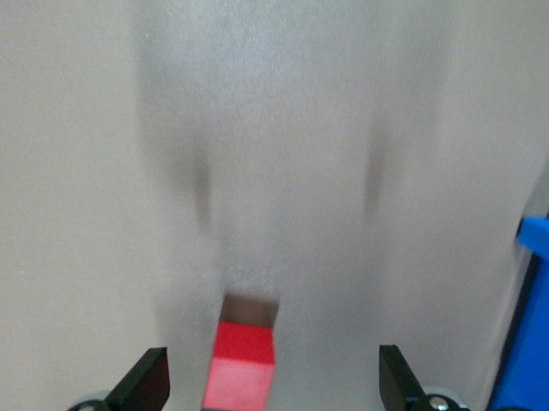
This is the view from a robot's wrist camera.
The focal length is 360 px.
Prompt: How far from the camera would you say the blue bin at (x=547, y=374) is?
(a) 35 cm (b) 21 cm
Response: (b) 21 cm

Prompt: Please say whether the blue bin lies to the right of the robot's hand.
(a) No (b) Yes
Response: (b) Yes

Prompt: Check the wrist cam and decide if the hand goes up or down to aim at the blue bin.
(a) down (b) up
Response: (a) down

